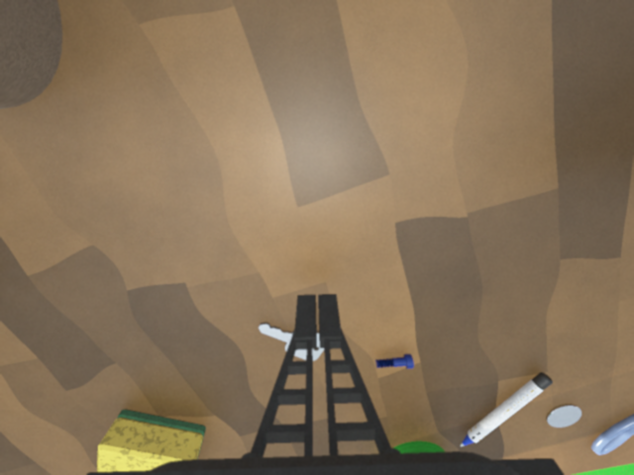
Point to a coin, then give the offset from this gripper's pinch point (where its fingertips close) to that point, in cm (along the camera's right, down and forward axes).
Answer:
(564, 416), offset (19.2, 10.3, 5.7)

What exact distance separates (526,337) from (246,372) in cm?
19.5

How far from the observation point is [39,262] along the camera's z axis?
0.17 m

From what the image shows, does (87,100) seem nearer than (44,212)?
Yes

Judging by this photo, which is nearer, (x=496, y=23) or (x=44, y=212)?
(x=496, y=23)

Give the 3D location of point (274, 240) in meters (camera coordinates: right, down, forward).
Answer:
(-0.024, 0.002, 0.164)

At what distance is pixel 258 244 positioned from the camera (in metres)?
0.17

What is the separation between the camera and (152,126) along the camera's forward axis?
0.14 meters

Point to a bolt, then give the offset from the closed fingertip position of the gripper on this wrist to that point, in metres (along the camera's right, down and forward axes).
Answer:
(396,362), offset (0.054, 0.049, 0.027)

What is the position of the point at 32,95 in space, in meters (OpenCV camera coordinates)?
(-0.130, -0.065, 0.130)

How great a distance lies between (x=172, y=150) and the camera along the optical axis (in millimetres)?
143

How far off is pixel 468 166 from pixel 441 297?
0.265ft

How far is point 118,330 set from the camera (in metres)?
0.19

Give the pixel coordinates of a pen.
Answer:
[508,408]

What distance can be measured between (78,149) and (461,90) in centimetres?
18.8

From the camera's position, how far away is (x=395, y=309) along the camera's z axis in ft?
0.60

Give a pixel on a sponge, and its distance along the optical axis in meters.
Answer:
(148, 441), 0.206 meters

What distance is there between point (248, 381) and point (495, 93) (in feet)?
0.76

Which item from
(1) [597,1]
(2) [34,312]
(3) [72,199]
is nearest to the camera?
(1) [597,1]

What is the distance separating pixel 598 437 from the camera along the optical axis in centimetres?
23.4

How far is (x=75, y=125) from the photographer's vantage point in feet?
0.45
